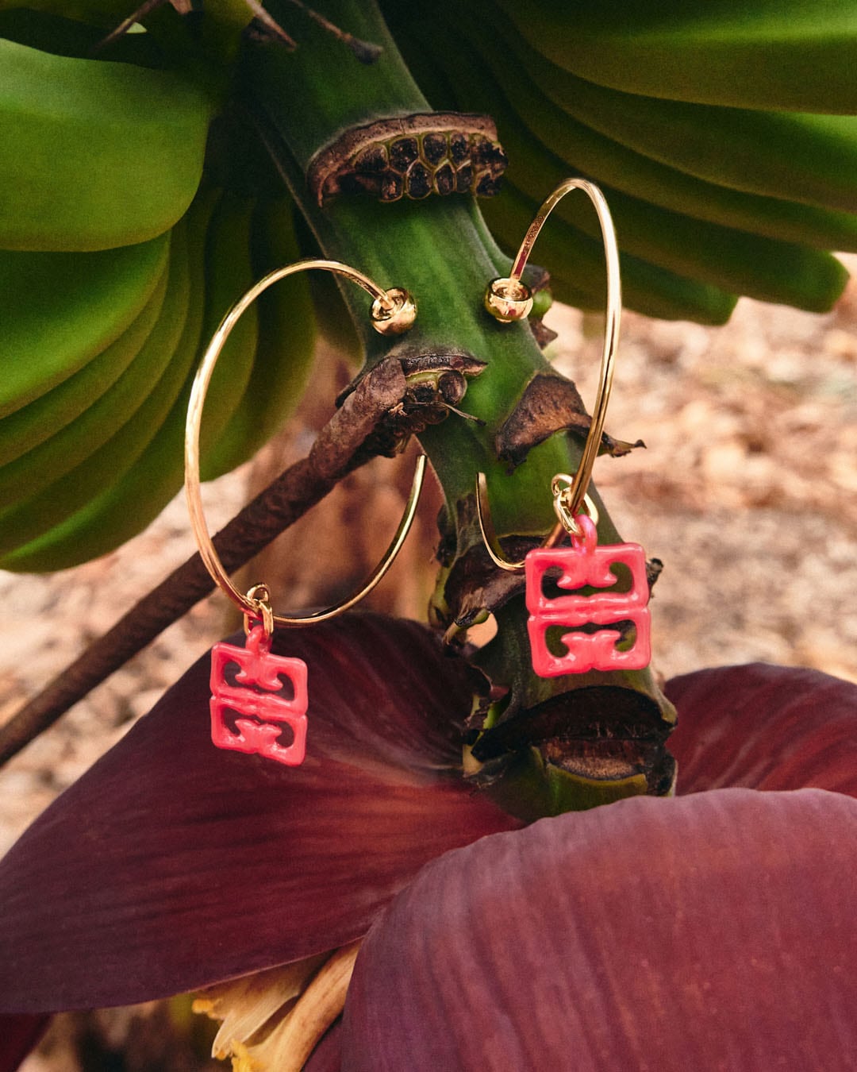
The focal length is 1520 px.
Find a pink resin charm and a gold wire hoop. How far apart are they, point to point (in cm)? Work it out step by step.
Pink resin charm: at (587, 607), depth ≈ 23.4 cm
Gold wire hoop: at (259, 597), depth ≈ 26.9 cm
Difference across the image ≈ 5.5 cm
Depth difference = 26.9 - 23.4 = 3.5 cm
Total distance = sqrt(difference across the image^2 + depth difference^2) = sqrt(5.5^2 + 3.5^2) = 6.5 cm
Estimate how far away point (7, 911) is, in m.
0.260
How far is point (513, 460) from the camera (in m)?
0.240
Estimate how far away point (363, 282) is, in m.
0.246
